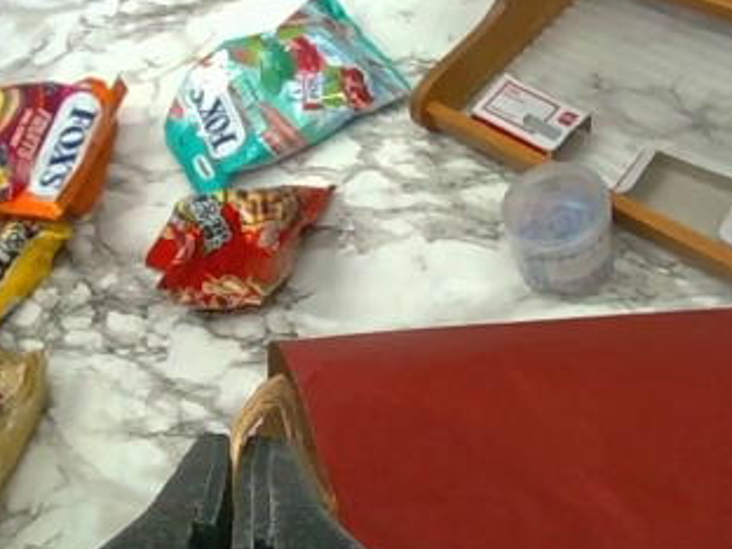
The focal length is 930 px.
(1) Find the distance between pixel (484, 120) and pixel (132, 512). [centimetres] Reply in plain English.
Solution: ~33.5cm
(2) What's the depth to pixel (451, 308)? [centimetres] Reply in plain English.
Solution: Its depth is about 56.9cm.
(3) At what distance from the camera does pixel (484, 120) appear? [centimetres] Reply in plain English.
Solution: 61.7cm or so.
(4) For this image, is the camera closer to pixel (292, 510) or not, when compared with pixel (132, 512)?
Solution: yes
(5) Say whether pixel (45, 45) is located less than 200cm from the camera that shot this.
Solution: yes
